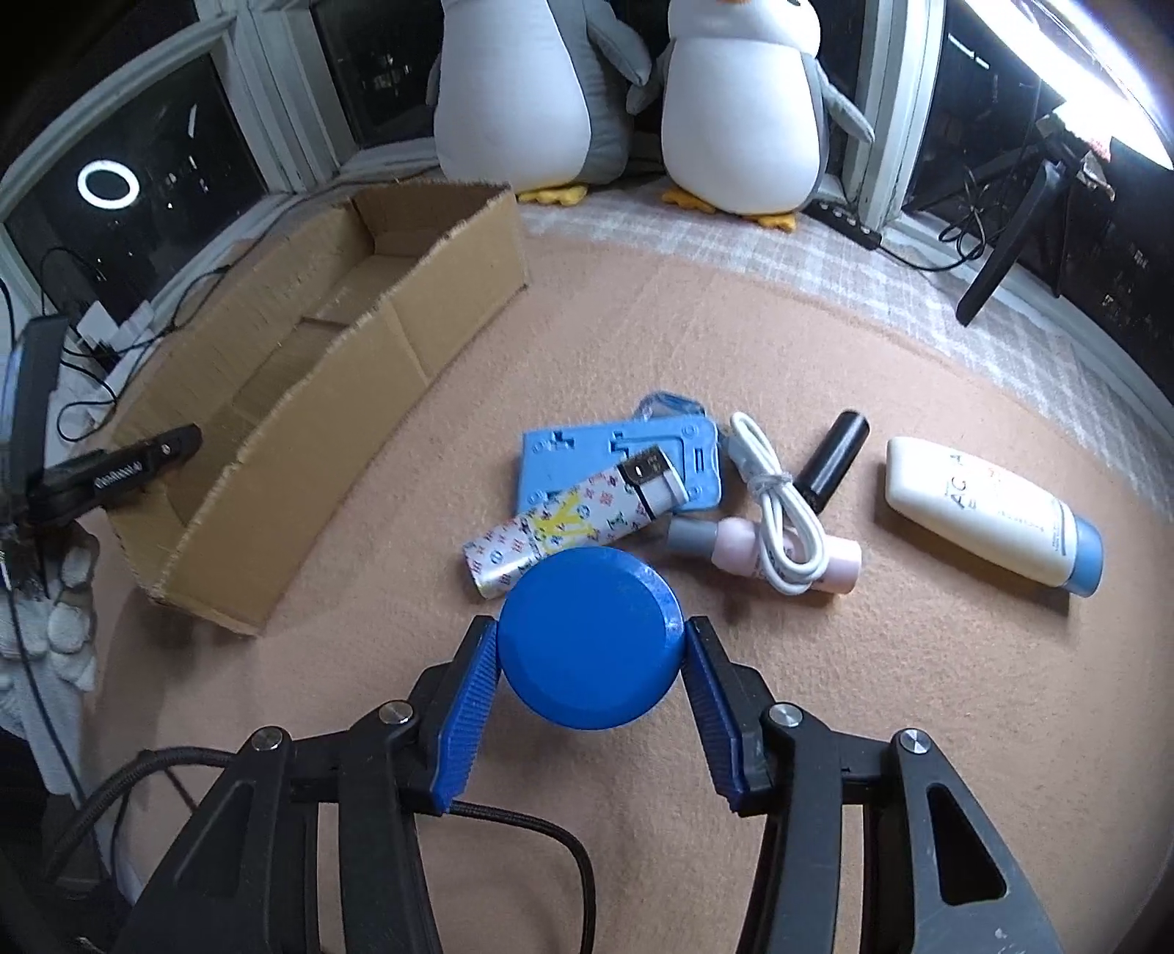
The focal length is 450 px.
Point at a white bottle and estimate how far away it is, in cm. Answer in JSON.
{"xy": [960, 508], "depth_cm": 14.0}
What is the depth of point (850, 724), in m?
0.131
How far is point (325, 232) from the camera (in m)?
0.244
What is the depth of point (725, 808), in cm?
12.4
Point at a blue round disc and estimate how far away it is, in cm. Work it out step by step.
Pixel: (588, 630)
Edges: (590, 547), (590, 729)
Size in pixels = 729 - 547 = 182 px
Physical size ≈ 4.7 cm
Distance = focal length * physical size / size in pixels = 450 * 4.7 / 182 = 11.6 cm
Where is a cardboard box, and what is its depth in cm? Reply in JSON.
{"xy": [336, 323], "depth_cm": 24.8}
